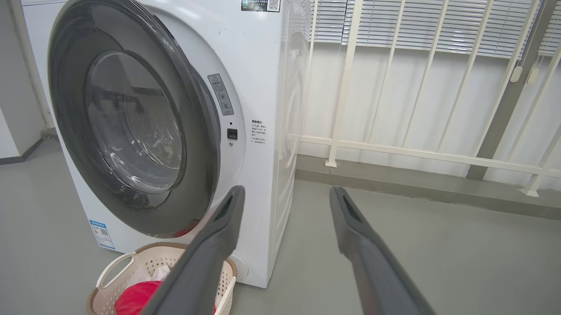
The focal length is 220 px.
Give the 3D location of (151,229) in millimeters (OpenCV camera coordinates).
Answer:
(-315, 136, 531)

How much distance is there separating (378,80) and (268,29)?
1157mm

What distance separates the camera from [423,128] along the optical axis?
133.0 centimetres

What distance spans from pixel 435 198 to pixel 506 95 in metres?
0.700

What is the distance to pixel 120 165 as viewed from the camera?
558 mm

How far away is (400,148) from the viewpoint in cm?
127.8

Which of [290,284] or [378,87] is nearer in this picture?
[290,284]

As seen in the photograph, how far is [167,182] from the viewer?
53.4 cm

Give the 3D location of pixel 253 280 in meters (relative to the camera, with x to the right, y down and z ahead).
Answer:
(-0.071, 0.305, 0.617)

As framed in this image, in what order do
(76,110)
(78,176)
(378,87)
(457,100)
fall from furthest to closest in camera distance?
(378,87) > (457,100) > (78,176) > (76,110)

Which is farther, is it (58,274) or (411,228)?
(411,228)

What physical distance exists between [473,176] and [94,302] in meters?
1.920

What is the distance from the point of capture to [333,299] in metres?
0.628

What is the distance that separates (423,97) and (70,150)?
1.637 metres

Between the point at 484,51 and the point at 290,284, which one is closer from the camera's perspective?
the point at 290,284

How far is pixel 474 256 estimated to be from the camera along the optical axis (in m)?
0.816

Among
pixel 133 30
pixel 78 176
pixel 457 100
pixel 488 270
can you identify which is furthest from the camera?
pixel 457 100

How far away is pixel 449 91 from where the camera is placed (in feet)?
4.026

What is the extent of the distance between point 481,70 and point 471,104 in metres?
0.191

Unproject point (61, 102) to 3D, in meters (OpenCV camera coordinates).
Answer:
(-0.500, -0.168, 0.477)

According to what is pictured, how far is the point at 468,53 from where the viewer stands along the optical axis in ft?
3.461

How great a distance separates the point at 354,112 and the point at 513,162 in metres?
0.957

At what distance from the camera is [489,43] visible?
102.5 centimetres
